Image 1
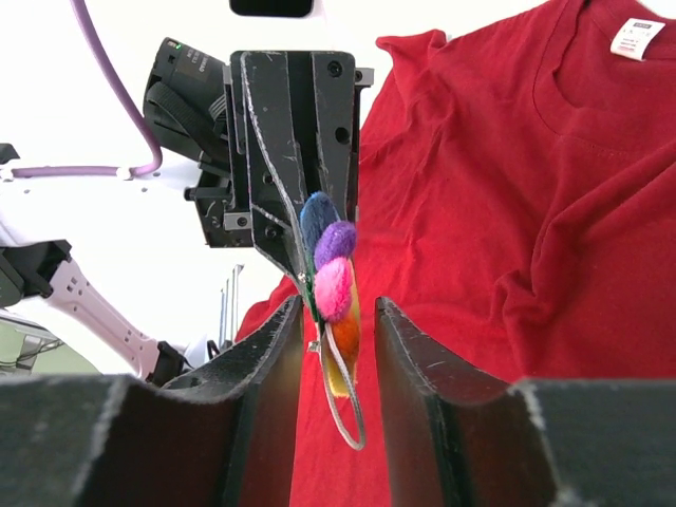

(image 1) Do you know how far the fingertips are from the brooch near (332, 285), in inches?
1.1 in.
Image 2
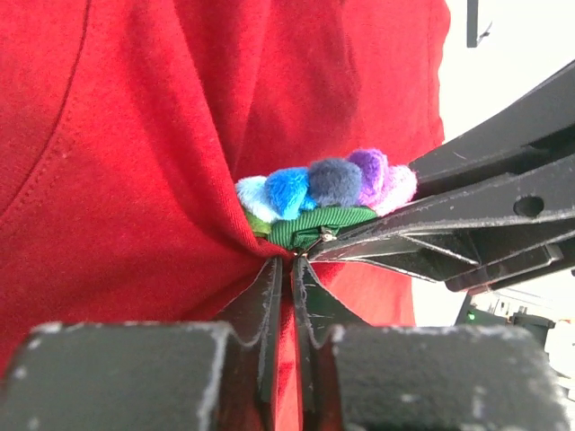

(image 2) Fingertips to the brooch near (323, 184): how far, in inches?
1.8 in.
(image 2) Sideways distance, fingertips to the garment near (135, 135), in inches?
Left 1.6 in.
